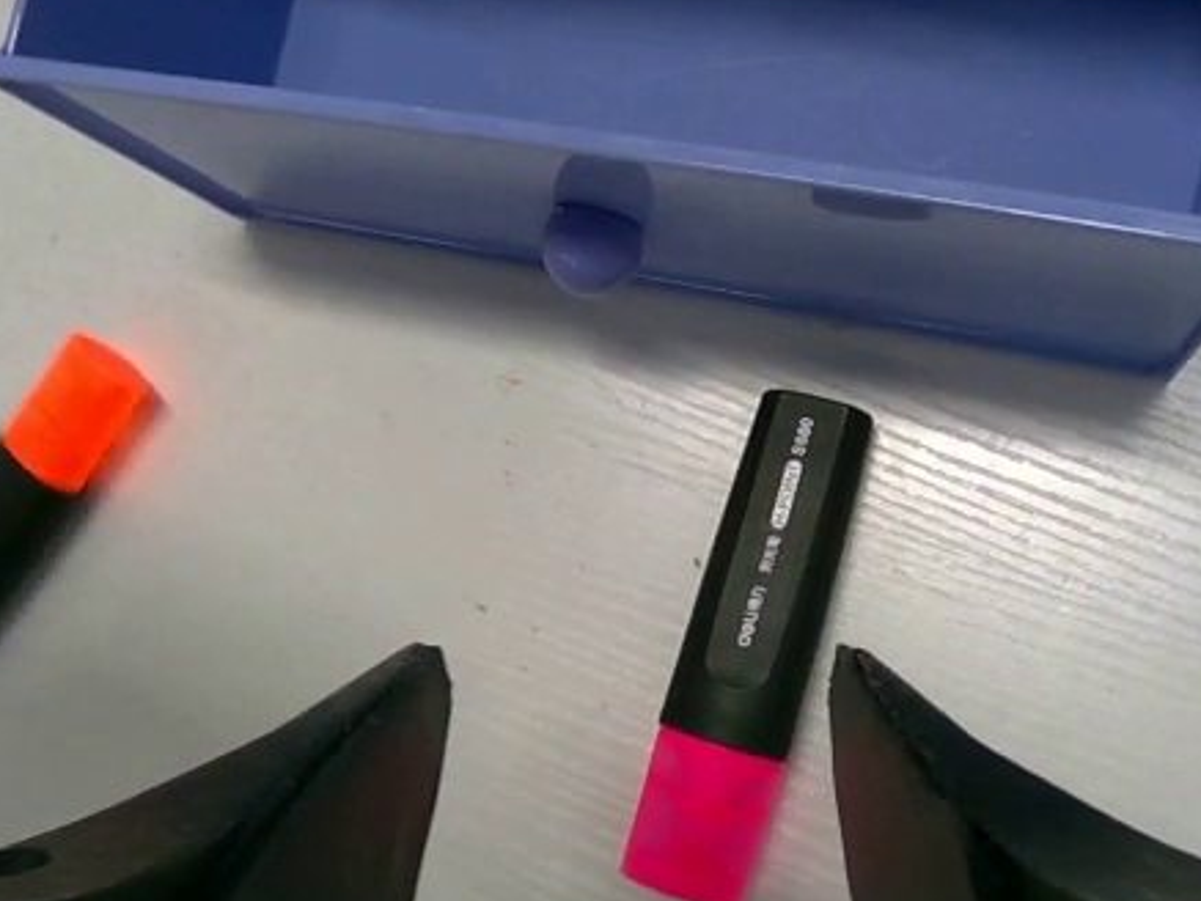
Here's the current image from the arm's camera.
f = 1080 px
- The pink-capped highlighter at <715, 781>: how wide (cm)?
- Close to 2.5 cm.
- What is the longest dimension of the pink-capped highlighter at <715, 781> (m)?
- Around 0.103 m long.
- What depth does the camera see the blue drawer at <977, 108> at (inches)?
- I'd estimate 8.8 in.
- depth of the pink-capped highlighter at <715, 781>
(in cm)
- Somewhere near 21.3 cm.
